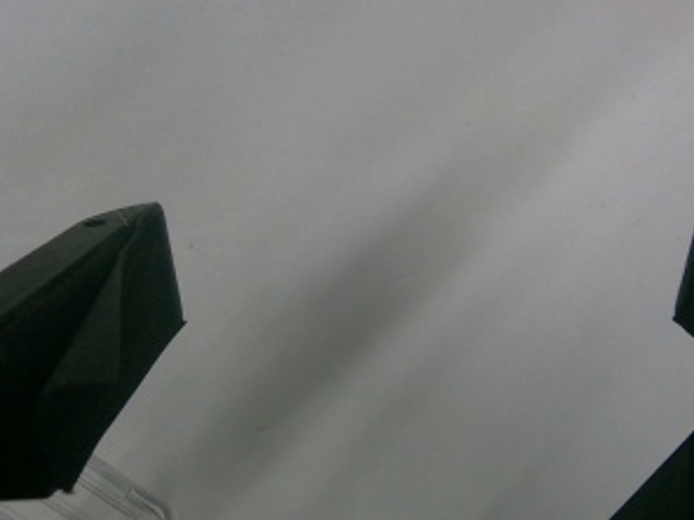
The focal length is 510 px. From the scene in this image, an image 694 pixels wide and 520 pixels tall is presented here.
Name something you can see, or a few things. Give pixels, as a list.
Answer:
- clear tray (109,504)

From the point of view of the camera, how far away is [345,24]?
138mm

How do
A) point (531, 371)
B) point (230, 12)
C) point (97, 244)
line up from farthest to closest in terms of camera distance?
point (531, 371), point (230, 12), point (97, 244)

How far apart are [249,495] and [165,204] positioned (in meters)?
0.090

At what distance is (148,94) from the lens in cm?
14.0

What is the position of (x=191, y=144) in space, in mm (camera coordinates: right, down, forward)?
(-41, -31, 142)

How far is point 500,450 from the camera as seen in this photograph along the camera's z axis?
0.162m

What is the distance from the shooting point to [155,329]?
0.283 ft

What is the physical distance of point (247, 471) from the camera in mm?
158

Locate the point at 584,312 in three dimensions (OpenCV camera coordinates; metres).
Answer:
(0.076, 0.017, 0.155)

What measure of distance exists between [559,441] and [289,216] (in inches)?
4.48

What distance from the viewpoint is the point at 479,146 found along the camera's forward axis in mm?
145

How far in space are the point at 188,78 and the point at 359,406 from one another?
0.105m

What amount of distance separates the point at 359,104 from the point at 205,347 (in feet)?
0.269

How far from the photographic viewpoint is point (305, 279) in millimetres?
150

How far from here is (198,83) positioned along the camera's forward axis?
0.139 m

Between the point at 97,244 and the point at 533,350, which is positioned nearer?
the point at 97,244

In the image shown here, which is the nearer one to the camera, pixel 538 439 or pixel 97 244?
pixel 97 244
